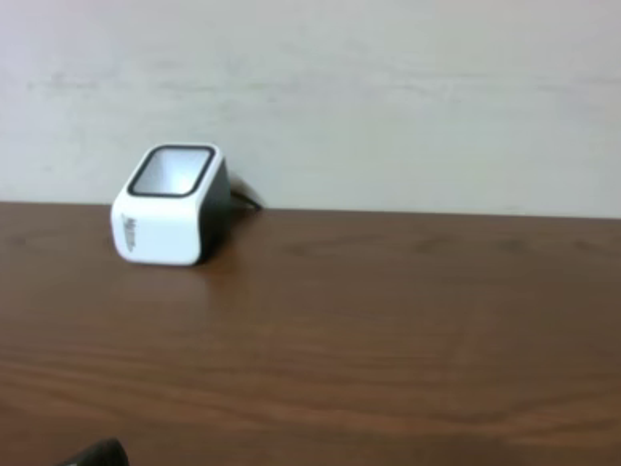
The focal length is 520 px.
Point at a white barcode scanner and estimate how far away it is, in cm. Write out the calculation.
Pixel: (172, 202)
Endpoints: (112, 204), (229, 204)
Size in the image = 229 − 112 = 117 px
Actual size ≈ 11.6 cm
Depth = focal length × actual size / size in the image = 520 × 11.6 / 117 = 51.6 cm
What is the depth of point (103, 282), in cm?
48.0
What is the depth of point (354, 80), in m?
0.556
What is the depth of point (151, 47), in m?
0.555
